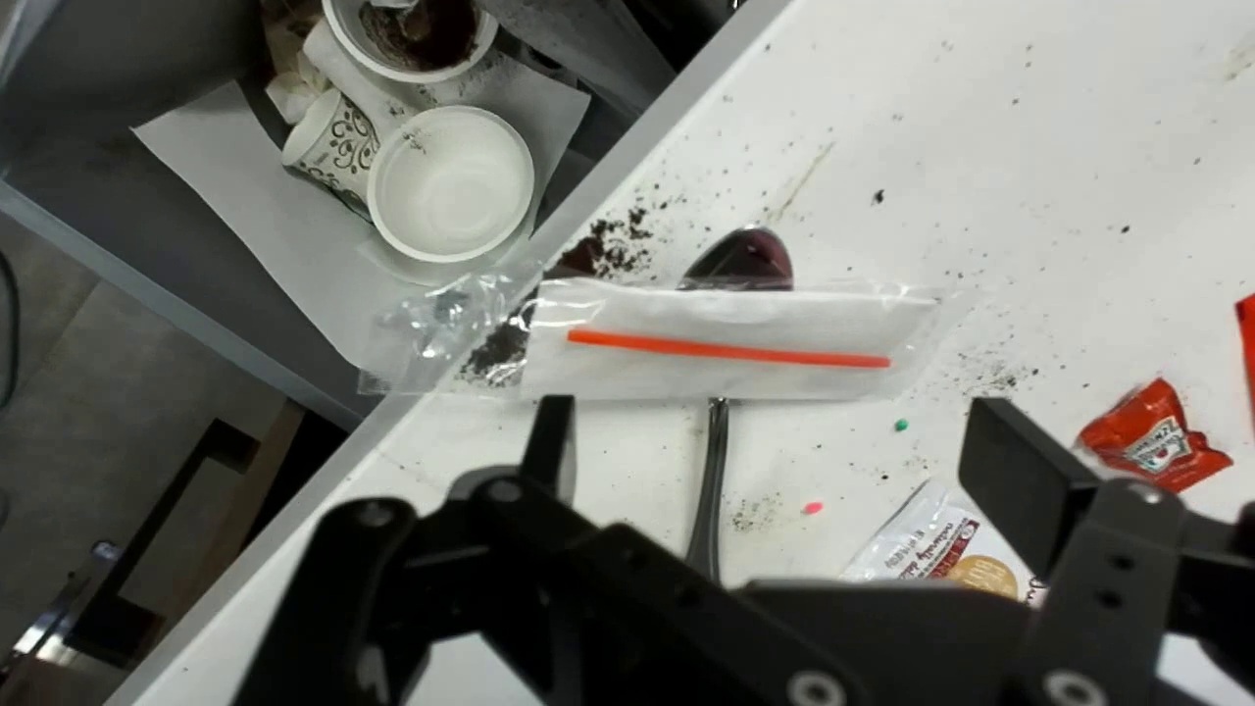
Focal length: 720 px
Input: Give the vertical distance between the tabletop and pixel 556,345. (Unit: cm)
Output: around 2.5 cm
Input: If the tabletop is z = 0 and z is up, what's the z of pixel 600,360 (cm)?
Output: around 2.4 cm
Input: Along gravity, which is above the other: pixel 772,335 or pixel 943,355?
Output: pixel 772,335
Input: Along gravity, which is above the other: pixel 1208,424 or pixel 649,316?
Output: pixel 649,316
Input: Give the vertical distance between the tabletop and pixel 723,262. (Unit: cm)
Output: around 2.4 cm
